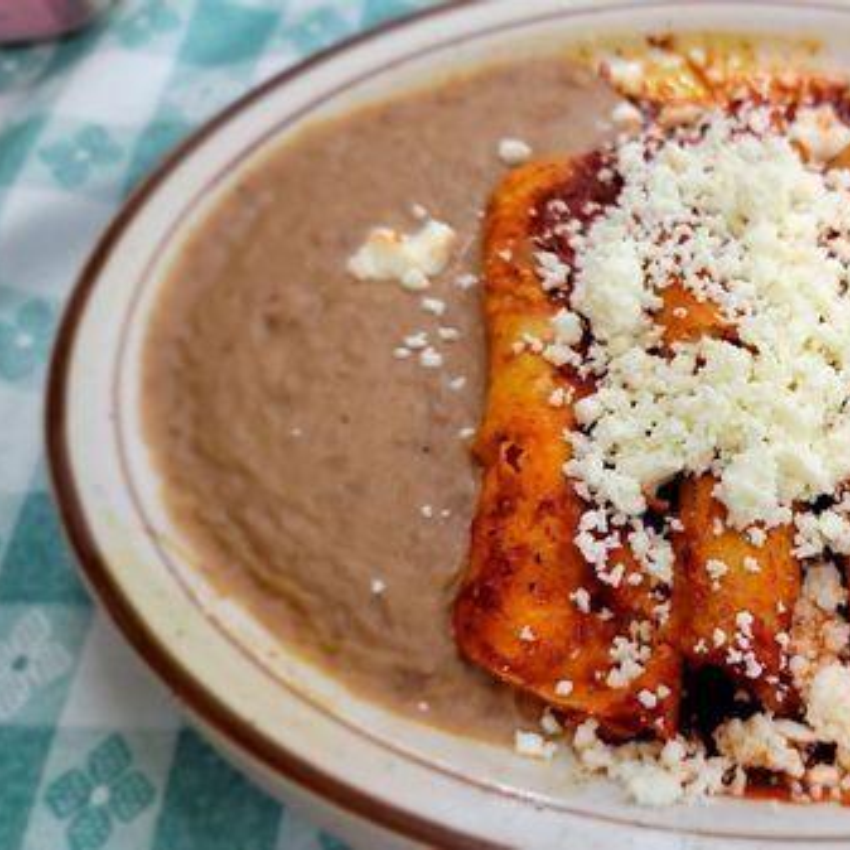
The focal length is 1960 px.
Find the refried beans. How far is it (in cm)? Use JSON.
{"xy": [331, 387], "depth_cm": 42.2}
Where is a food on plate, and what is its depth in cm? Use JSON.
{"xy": [762, 412], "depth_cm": 39.3}
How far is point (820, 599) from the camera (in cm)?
39.6
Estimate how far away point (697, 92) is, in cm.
48.4
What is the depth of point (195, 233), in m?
0.444
